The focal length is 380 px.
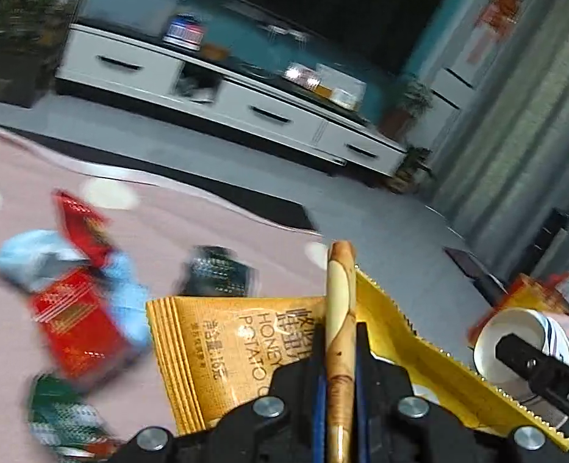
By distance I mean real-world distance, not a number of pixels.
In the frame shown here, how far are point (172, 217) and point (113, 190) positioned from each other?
8.8cm

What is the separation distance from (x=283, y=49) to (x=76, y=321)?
2.016 meters

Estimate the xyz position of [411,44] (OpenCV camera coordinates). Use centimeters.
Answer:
(75.3, -117.8, 203.6)

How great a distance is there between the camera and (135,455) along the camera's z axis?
0.207ft

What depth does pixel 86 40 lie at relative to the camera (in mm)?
1404

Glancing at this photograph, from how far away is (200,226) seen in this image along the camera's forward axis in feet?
1.529

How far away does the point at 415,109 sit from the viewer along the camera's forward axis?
7.488 ft

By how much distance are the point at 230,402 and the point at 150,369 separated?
20.0 cm

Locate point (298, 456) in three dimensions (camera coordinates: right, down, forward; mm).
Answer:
(2, 45, 66)

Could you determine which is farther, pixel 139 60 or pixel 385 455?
pixel 139 60

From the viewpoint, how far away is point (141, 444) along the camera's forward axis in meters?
0.067

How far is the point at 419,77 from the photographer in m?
2.211

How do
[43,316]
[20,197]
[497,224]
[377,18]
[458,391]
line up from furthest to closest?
[497,224] → [377,18] → [20,197] → [43,316] → [458,391]

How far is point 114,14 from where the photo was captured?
4.774 ft

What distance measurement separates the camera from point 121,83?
1.577 meters

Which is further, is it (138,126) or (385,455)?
(138,126)

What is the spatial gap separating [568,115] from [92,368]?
8.323 feet

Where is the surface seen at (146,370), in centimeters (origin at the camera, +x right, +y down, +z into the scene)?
(-11.3, 10.8, 27.1)

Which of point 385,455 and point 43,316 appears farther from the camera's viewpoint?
point 43,316

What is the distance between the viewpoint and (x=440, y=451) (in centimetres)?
5.9

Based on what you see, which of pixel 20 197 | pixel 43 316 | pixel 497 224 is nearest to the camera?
pixel 43 316

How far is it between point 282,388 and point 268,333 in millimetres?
33

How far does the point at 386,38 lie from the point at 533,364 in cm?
226.4
